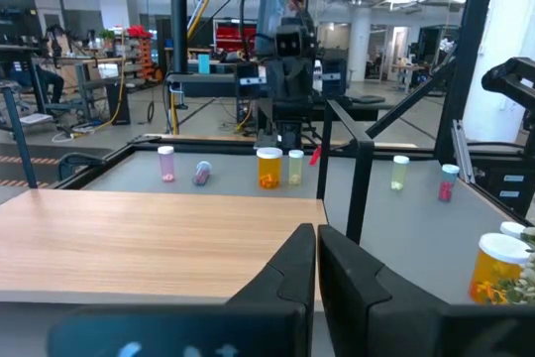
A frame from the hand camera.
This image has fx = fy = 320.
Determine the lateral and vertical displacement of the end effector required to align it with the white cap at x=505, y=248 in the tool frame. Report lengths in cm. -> right 20.1 and down 11.1
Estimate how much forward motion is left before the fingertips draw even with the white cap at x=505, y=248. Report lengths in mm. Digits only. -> 172
